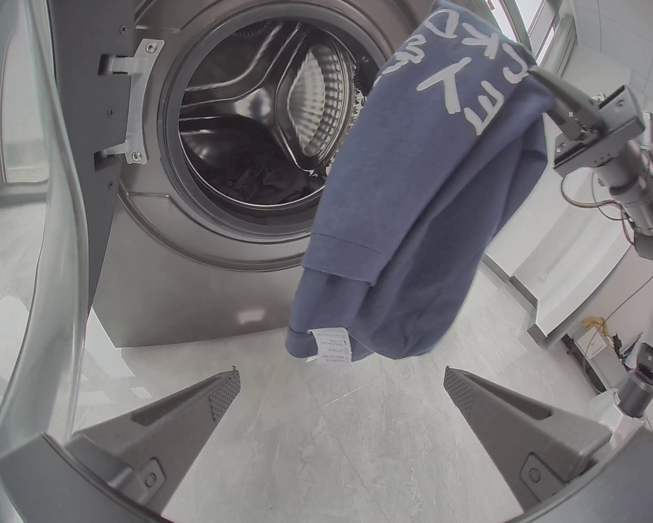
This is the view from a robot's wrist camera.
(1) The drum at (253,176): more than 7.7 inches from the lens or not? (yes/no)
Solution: Yes
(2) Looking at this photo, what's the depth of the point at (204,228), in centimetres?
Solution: The point at (204,228) sits about 28.0 centimetres away.
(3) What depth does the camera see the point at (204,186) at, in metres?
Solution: About 0.291 metres.
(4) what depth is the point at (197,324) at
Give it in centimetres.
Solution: 40.0 centimetres or so.
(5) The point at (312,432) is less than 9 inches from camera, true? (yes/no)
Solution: No
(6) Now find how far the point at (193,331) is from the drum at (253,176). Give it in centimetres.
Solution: Roughly 34.1 centimetres in a straight line.
